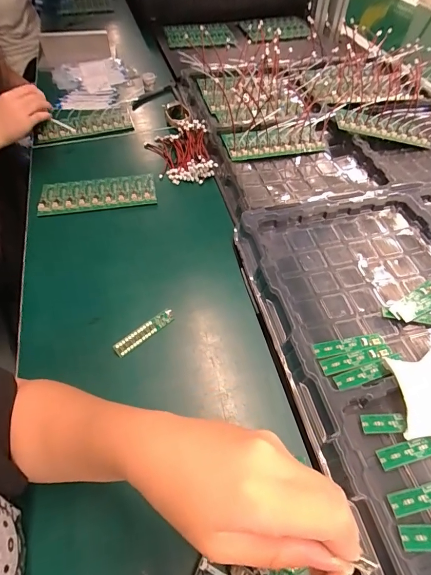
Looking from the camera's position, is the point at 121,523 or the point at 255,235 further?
the point at 255,235

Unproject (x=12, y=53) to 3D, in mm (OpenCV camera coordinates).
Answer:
(-728, -836, 1212)

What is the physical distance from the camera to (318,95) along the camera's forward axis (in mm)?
752

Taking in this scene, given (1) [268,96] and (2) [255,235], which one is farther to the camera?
(1) [268,96]

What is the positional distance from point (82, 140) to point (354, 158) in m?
0.55

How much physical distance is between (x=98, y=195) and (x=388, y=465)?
55.8cm

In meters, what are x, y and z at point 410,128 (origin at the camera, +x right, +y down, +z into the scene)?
(0.388, -0.316, 0.674)

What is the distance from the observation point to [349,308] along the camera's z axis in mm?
425

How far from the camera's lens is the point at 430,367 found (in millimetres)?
356

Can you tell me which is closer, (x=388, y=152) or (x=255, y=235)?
(x=255, y=235)

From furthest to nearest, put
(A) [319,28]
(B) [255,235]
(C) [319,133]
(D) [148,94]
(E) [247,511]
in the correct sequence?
(A) [319,28]
(D) [148,94]
(C) [319,133]
(B) [255,235]
(E) [247,511]

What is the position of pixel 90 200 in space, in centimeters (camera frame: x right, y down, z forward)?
(-21.2, -14.6, 57.3)

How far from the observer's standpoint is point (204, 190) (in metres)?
0.60

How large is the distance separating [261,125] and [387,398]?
0.54 m

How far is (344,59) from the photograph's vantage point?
2.736ft

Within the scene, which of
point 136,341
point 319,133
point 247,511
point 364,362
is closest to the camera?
point 247,511

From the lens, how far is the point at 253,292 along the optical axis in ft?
1.48

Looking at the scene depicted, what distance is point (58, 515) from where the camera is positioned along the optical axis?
1.048 ft

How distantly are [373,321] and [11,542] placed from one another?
16.05 inches

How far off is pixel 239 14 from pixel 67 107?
747 millimetres

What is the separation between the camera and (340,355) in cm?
38.3

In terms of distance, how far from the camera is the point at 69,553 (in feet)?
1.01

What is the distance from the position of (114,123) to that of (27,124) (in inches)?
7.83
